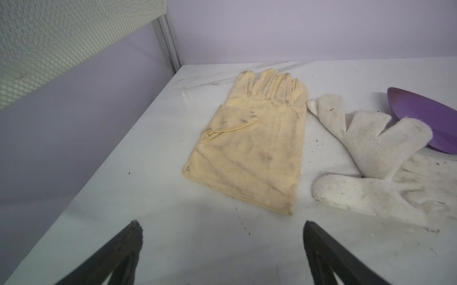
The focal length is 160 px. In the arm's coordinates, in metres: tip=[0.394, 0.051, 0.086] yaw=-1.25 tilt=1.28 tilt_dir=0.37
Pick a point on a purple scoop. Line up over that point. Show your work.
Purple scoop: at (410, 105)
Where the gripper would land: (234, 261)
Gap right in the picture ≈ 0.236 m
Gap up in the picture ≈ 0.143 m
Picture right, in the arm's axes = (cos(yaw), sin(yaw)) = (cos(-1.25), sin(-1.25)) = (0.315, -0.949)
Picture up, in the arm's axes = (-sin(yaw), cos(yaw)) = (0.949, 0.315)
Move = gap right × picture right + gap up × picture up = 0.236 × (0.315, -0.949) + 0.143 × (0.949, 0.315) = (0.210, -0.179) m
Goal = tip + move = (0.394, 0.051) + (0.210, -0.179) = (0.604, -0.128) m
Length of the move = √(0.210² + (-0.179)²) = 0.276 m
Lined up already (within 0.02 m)? 0.276 ≥ 0.02, so no
